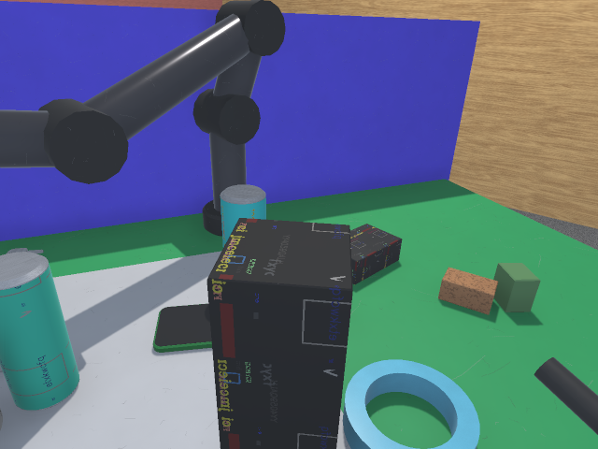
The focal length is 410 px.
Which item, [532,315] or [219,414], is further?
[532,315]

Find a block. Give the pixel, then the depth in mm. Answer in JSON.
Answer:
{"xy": [515, 287], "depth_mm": 494}

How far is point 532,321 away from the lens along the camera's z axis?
1.632ft

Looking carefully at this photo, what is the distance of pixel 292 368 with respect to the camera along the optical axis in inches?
9.40

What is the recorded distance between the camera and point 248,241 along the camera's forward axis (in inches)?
10.02

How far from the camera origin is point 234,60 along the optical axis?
55.8cm

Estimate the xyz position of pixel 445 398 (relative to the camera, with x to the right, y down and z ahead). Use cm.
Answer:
(12.9, 15.3, 36.4)

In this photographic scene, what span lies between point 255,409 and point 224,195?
0.870 ft

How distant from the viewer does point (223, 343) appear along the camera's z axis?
23.6 cm

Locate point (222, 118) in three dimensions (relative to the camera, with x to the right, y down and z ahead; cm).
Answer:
(-10.7, -14.9, 58.0)

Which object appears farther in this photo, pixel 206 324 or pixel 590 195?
pixel 590 195

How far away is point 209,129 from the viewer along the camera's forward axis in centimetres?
61.1

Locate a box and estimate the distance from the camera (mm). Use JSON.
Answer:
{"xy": [280, 333], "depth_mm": 229}

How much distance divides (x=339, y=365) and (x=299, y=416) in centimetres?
5.0

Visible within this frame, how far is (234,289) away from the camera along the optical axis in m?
0.218

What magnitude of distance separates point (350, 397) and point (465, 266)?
33.3cm

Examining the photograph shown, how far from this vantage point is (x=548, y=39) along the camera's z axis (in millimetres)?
2287

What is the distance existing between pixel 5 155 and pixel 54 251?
267mm

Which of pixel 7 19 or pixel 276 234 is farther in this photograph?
pixel 7 19
